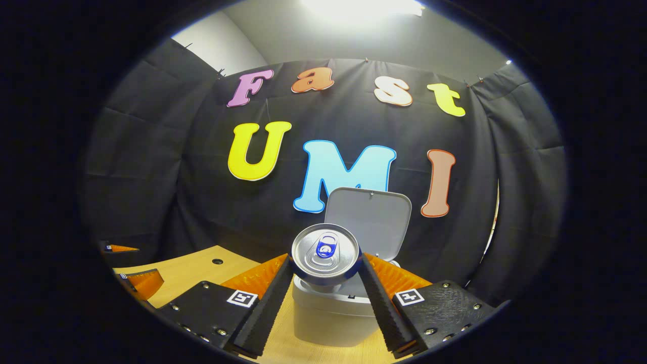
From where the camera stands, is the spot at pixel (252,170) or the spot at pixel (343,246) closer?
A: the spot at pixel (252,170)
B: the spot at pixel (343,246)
B: the spot at pixel (343,246)
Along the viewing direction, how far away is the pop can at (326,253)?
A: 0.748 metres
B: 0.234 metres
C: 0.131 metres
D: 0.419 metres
C: 0.131 metres
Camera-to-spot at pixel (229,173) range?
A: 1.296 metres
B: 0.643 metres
B: 0.643 metres
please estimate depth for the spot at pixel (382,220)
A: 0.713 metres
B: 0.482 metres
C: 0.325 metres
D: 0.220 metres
C: 0.325 metres
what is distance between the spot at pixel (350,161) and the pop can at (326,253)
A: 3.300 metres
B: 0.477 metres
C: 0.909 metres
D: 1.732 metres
B: 0.477 metres
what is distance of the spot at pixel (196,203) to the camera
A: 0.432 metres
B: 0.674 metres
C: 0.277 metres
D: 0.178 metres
B: 0.674 metres
